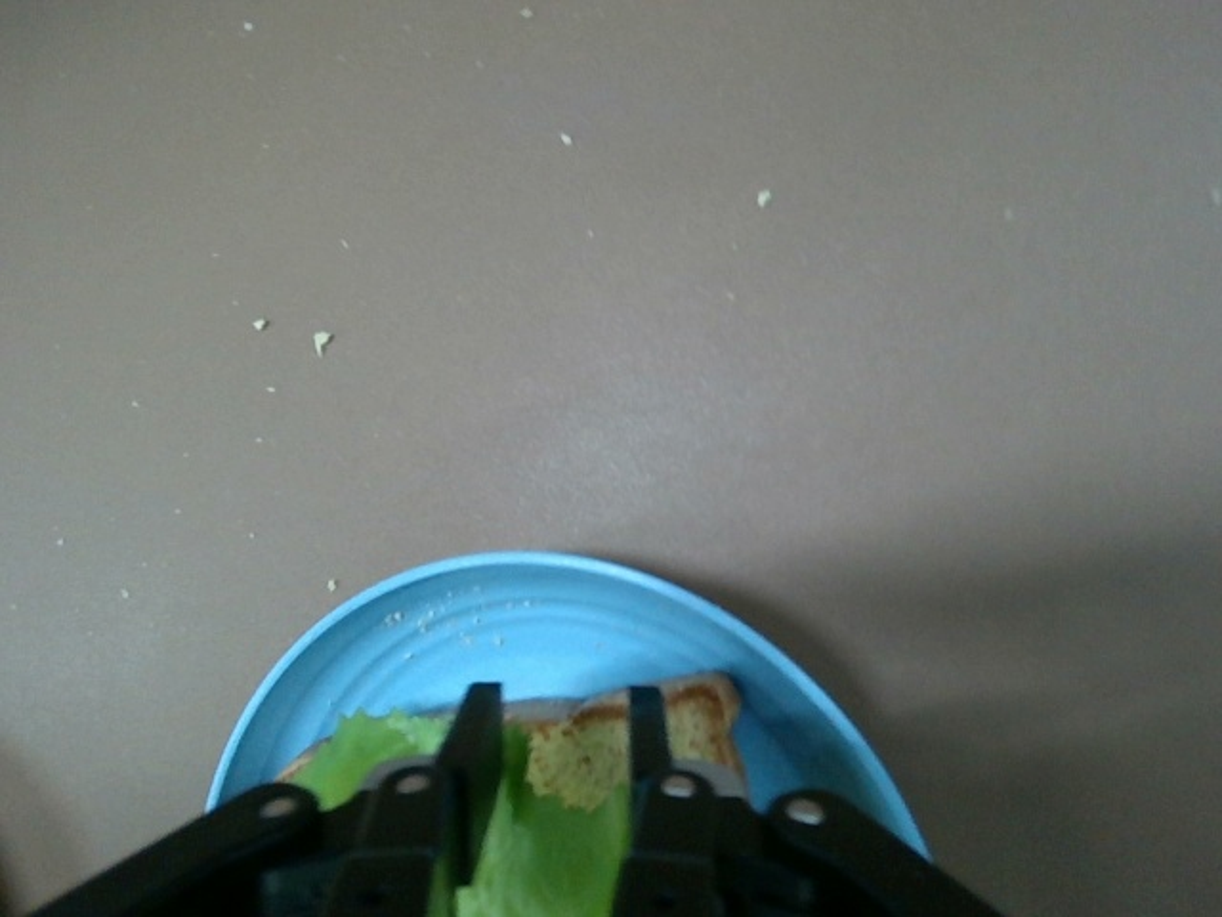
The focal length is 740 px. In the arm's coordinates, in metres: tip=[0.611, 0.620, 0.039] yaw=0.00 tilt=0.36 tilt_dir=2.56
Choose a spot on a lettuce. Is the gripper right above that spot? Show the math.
Lettuce: pixel (548, 860)
Where the gripper would land: (590, 712)
Gap right in the image ≈ -0.002 m
Gap up in the image ≈ -0.026 m
Image right, in the arm's axes = (cos(yaw), sin(yaw)) = (cos(0.00), sin(0.00)) = (1.000, 0.000)
Image up, in the arm's axes = (-sin(yaw), cos(yaw)) = (0.000, 1.000)
Move = gap right × image right + gap up × image up = -0.002 × (1.000, 0.000) + (-0.026) × (0.000, 1.000) = (-0.002, -0.026) m
New position = tip + move = (0.611, 0.620) + (-0.002, -0.026) = (0.609, 0.594) m
Length of the move = √((-0.002)² + (-0.026)²) = 0.026 m
Lined up (within 0.02 m)? 0.026 ≥ 0.02, so no
